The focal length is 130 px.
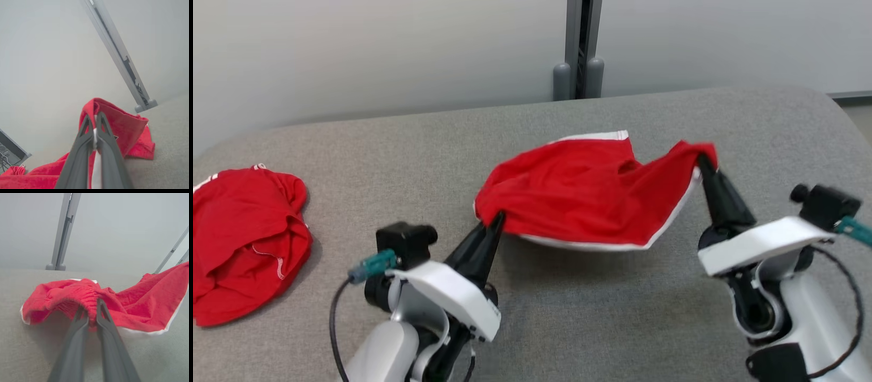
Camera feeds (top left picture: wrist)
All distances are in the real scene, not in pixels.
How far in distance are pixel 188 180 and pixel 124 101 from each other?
0.489 meters

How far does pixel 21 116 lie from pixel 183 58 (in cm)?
93.8

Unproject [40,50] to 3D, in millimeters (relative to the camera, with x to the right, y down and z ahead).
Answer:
(-269, -216, 637)

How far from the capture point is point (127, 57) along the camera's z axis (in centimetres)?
58.3

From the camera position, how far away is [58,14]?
55.4 cm

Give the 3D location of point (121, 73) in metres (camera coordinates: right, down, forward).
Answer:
(0.126, -0.098, 0.615)

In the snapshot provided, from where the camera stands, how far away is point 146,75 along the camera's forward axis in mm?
599

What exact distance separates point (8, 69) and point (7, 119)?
0.357 metres

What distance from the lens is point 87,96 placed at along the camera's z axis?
0.698 m

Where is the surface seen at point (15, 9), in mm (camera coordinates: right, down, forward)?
(-354, -383, 560)

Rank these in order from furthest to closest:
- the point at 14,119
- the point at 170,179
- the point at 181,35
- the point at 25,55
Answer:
the point at 14,119 → the point at 25,55 → the point at 181,35 → the point at 170,179

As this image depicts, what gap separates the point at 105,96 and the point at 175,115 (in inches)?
15.11

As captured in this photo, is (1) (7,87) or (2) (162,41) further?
(1) (7,87)

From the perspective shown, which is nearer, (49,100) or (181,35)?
(181,35)

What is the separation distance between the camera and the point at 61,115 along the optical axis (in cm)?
78.1

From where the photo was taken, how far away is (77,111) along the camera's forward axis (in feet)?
2.462

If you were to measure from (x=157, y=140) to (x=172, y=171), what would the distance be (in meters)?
0.079

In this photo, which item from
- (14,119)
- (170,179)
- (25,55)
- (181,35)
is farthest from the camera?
(14,119)

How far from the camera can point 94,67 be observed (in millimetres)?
625

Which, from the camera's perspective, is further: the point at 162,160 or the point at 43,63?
the point at 43,63

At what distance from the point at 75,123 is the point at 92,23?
1.806 ft

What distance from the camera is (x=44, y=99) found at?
752 mm

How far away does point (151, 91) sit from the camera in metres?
0.626
